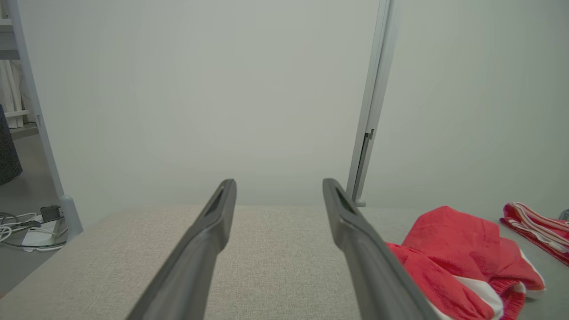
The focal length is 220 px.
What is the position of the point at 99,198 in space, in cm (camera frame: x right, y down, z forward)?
(-57.1, 13.4, 66.2)

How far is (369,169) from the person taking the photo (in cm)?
72.2

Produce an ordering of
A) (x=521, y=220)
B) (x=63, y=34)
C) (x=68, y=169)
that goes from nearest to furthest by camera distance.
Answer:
(x=521, y=220) < (x=63, y=34) < (x=68, y=169)

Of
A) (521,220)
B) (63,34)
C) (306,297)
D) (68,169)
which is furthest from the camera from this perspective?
(68,169)

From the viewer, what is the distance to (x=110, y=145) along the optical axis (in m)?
0.600

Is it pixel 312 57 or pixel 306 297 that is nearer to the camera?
pixel 306 297

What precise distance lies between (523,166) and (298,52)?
0.895 metres

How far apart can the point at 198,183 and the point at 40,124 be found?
428 mm

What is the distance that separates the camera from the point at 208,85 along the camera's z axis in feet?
1.892

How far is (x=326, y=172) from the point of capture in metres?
0.699

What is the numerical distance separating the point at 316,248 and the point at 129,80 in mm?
595

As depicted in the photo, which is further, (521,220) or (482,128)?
(482,128)

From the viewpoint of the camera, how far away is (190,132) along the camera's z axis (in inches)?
24.26

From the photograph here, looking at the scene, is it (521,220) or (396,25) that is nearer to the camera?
(521,220)

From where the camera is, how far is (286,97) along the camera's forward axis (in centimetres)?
61.1

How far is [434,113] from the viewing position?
665 mm

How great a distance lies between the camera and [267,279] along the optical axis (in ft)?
0.897

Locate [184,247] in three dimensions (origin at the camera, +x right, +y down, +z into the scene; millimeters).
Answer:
(-30, 29, 67)

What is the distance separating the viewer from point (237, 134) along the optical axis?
63.3 cm

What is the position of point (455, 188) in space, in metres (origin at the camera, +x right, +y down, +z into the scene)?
(0.617, 0.117, 0.757)

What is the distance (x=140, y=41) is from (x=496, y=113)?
105.8 centimetres

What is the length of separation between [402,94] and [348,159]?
252mm

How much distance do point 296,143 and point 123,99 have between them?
1.578ft
